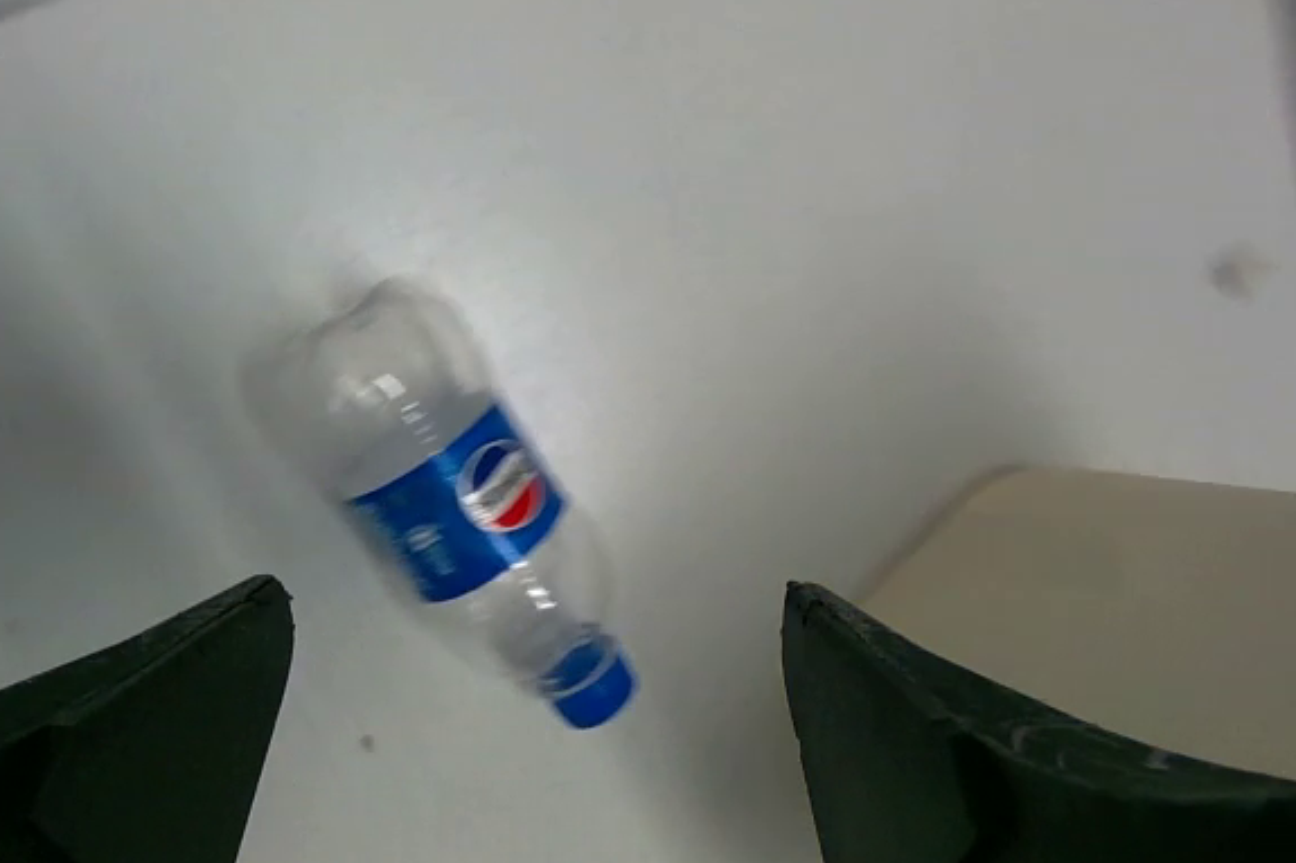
[request] After rotating the photo 90 degrees clockwise, is the blue cap at pixel (589, 683) lower or higher than the bottle at pixel (388, 413)?
Options: lower | higher
[reply] lower
[request] Turning the image 90 degrees counterclockwise, in which half would the bottle at pixel (388, 413) land, bottom or top?
Options: bottom | top
[reply] bottom
[request] If a banner gradually covered the image from the bottom up, which of the bottle at pixel (388, 413) or the blue cap at pixel (589, 683) would be hidden first?
Options: the bottle | the blue cap
[reply] the blue cap
